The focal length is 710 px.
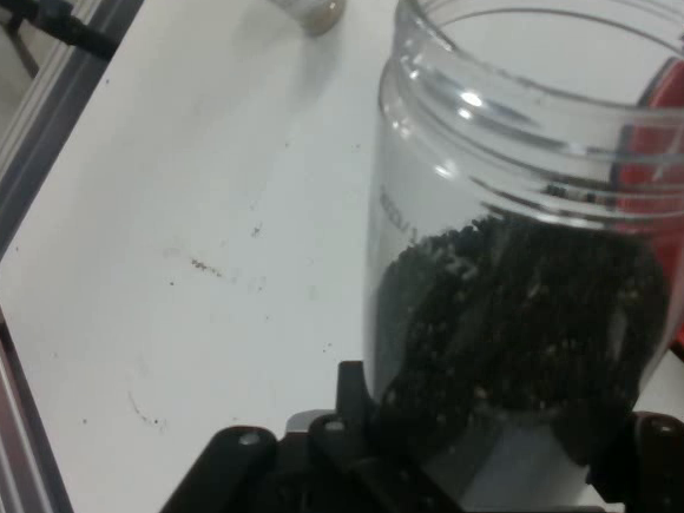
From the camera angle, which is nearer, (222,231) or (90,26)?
(222,231)

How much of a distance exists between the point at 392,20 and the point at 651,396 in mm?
271

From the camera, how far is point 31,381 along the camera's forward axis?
642mm

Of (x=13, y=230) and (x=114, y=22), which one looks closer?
(x=114, y=22)

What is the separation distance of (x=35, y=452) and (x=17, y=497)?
7.2cm

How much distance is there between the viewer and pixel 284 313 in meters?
0.449

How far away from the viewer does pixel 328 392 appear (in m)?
0.409

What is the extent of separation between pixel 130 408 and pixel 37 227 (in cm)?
26.7

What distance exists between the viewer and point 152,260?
56.1 centimetres

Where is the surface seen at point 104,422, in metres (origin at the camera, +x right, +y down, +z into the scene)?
(-0.183, 0.128, 0.551)

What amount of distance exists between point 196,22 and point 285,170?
20.0 centimetres

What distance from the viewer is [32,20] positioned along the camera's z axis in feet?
2.394

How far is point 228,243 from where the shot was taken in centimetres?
50.3

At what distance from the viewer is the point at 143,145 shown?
2.007 feet

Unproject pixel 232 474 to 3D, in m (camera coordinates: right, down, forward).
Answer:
(-0.018, 0.036, 0.117)

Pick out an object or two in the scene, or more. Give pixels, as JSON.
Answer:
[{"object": "spice jar", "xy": [301, 1]}]

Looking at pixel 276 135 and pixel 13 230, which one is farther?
pixel 13 230

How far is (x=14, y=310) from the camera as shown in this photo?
0.697 meters
